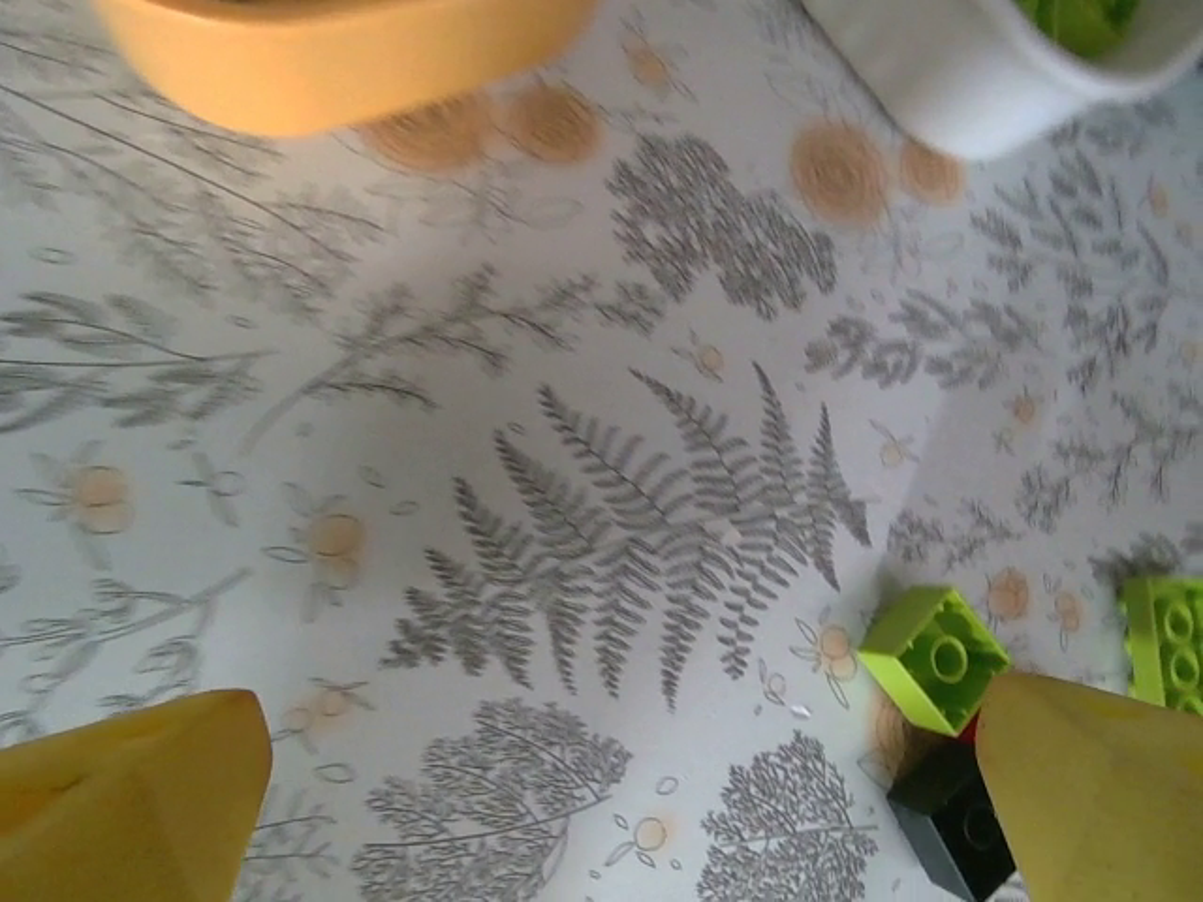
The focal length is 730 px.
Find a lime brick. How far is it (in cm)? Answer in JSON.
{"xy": [933, 656], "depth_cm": 21.8}
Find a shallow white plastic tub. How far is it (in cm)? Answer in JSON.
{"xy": [970, 79], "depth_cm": 23.4}
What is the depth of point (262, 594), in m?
0.188
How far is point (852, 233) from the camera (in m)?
0.262
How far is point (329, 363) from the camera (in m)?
0.203
